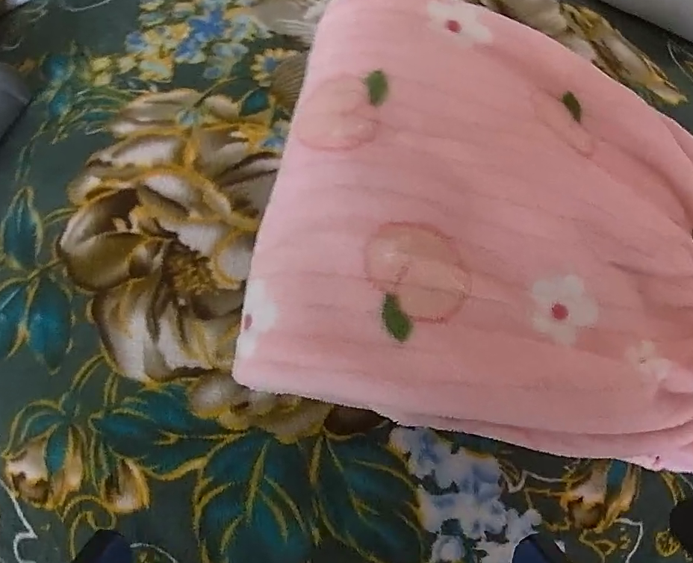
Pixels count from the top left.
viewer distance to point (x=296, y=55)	28.5cm.
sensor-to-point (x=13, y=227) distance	24.5cm.
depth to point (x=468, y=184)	19.0cm.
